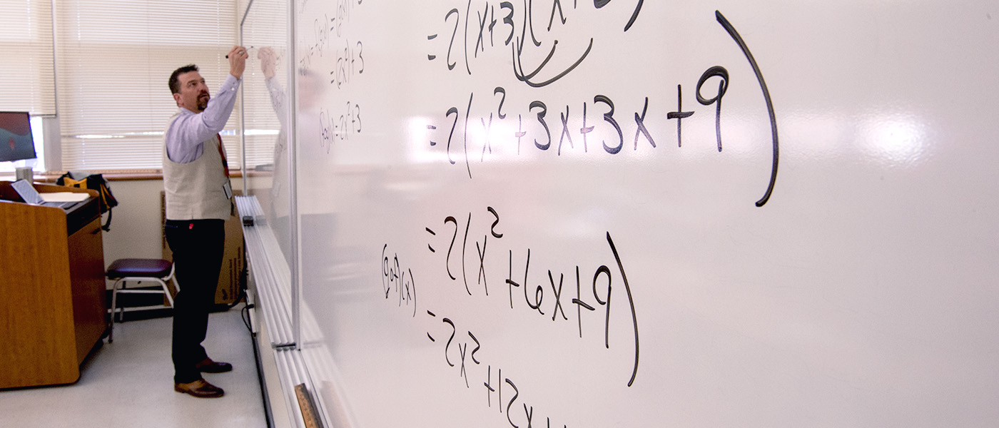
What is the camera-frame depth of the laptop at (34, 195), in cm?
292.4
